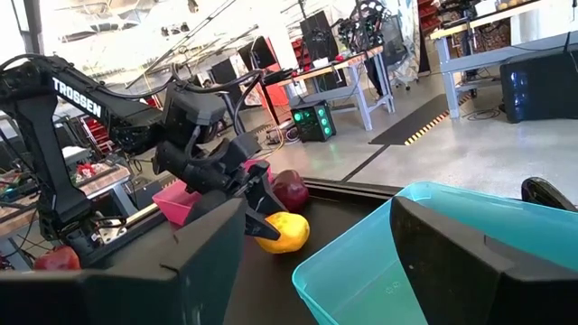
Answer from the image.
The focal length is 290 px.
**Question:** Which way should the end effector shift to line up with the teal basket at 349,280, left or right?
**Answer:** Right

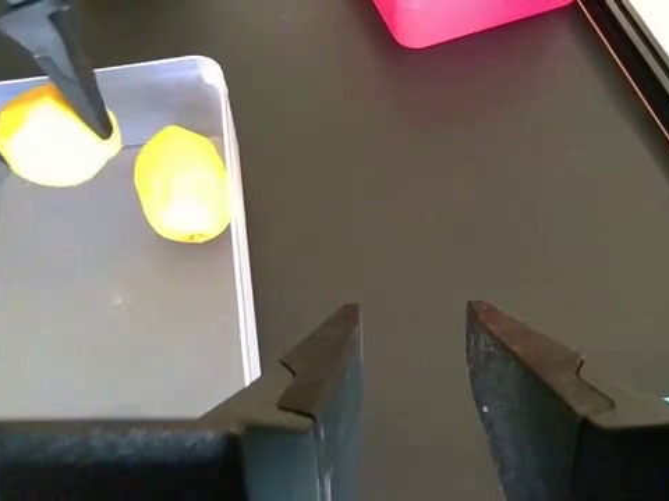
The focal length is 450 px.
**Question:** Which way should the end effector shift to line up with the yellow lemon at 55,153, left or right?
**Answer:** Left

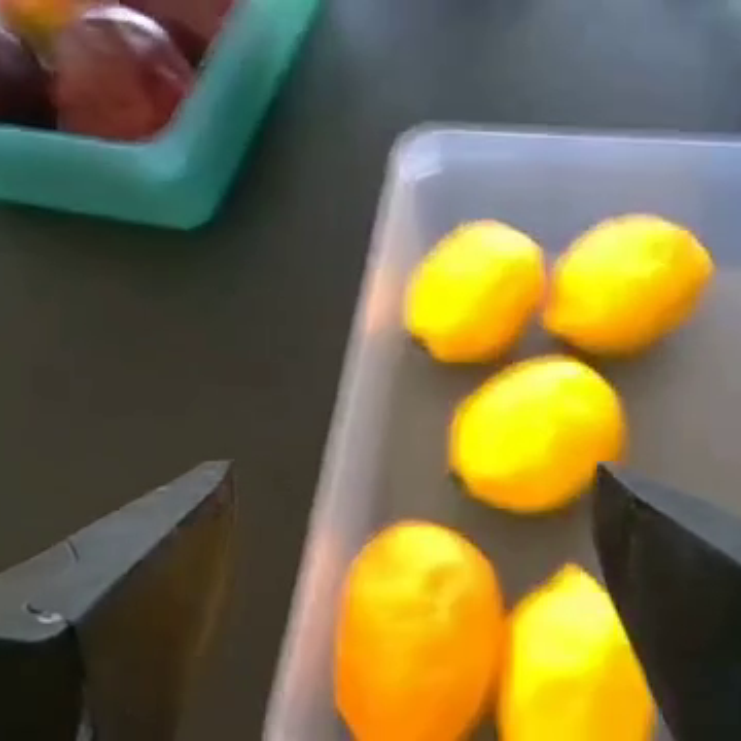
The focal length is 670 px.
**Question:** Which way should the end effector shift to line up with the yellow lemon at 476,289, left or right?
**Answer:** Right

